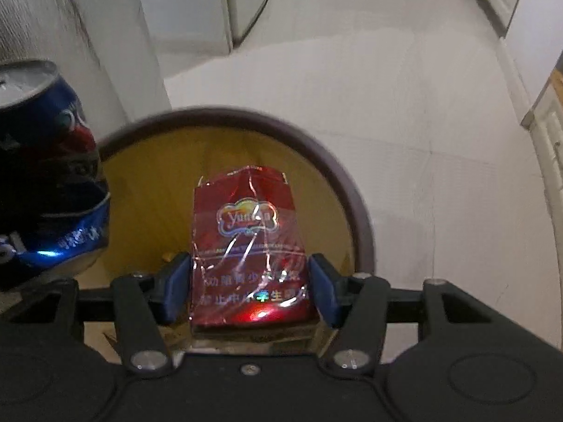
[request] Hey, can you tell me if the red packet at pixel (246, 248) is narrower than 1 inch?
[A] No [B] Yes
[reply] A
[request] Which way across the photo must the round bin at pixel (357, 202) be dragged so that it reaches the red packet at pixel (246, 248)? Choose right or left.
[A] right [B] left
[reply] B
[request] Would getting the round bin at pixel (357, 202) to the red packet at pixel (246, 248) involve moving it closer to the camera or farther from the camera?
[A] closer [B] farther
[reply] A
